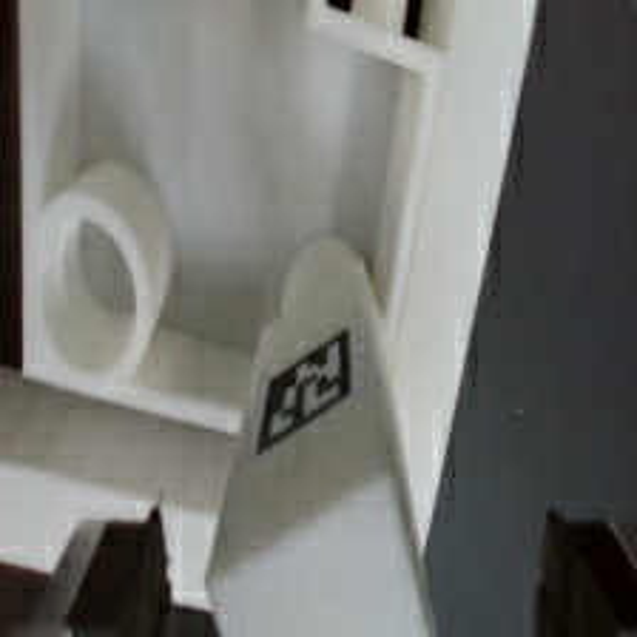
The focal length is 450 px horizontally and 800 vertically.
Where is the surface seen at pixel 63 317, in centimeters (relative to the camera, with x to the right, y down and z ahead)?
(-6.9, 0.1, 12.0)

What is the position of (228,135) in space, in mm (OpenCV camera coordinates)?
(-28, -29, 132)

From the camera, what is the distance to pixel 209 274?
140mm

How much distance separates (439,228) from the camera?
118mm

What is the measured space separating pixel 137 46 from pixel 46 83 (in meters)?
0.026

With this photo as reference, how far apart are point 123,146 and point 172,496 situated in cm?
6.0

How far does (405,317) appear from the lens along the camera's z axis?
0.123 metres

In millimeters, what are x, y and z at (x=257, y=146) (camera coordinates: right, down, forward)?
(-20, -28, 133)

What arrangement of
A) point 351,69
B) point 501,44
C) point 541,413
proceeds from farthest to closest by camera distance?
point 541,413, point 351,69, point 501,44

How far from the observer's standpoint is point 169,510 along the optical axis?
13.5cm

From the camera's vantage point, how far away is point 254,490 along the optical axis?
0.074 meters

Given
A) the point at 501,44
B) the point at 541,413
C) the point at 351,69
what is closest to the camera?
the point at 501,44

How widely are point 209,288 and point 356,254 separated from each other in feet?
0.153

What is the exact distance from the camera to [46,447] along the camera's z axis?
0.452 ft

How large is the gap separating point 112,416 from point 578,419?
16.8 cm

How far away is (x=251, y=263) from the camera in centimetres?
14.1

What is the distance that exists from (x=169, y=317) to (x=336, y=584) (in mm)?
94

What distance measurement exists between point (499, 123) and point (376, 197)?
3.8 cm

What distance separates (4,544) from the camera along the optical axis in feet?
0.442

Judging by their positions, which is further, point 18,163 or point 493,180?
point 18,163

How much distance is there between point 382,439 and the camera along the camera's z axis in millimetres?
66

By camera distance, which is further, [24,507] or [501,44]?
[24,507]

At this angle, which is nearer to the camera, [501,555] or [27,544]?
[27,544]
